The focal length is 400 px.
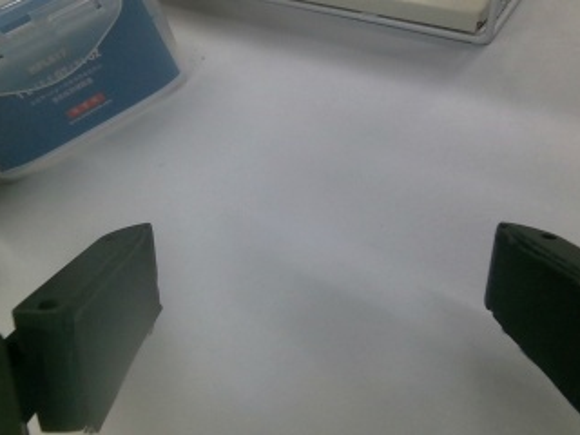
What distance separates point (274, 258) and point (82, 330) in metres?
0.082

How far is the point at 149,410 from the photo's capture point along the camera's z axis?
0.120 m

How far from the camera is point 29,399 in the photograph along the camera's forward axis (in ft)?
0.204

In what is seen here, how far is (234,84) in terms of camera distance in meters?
0.200

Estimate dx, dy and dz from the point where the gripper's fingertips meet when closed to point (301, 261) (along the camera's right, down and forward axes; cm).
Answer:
(-0.4, 0.9, 2.4)

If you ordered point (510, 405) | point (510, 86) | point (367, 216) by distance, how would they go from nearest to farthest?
point (510, 405) → point (367, 216) → point (510, 86)

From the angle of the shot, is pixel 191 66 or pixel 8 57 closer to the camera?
pixel 8 57

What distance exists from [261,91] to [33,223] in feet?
0.396

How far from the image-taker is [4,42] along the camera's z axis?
0.510ft

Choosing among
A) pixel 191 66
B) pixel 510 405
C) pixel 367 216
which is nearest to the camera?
pixel 510 405

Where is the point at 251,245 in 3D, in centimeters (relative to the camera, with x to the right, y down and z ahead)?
(-1.4, 1.0, 14.4)

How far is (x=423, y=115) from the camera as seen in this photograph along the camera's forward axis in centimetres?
16.2

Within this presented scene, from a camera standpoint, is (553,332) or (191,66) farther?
(191,66)

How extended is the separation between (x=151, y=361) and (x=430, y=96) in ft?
0.489

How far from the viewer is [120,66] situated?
0.184 m

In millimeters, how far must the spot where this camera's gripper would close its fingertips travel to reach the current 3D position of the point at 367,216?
36

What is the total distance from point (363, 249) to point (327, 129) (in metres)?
0.060

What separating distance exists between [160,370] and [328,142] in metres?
0.106

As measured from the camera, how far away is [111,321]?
0.072 metres

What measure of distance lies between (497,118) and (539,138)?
1.7cm

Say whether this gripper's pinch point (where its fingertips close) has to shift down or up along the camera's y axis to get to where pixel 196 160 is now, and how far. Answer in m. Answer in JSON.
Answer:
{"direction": "up", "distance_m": 0.032}

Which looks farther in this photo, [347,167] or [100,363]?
[347,167]

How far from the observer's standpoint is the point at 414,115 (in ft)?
0.535

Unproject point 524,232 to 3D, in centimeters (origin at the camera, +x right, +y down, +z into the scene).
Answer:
(5.0, 0.3, 8.4)

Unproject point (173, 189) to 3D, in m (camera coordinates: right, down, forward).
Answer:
(-0.050, -0.012, 0.167)

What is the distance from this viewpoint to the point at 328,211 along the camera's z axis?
0.146 m

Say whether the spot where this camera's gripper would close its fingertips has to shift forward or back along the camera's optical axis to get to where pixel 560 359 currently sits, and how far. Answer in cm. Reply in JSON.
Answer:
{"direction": "back", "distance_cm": 3.9}
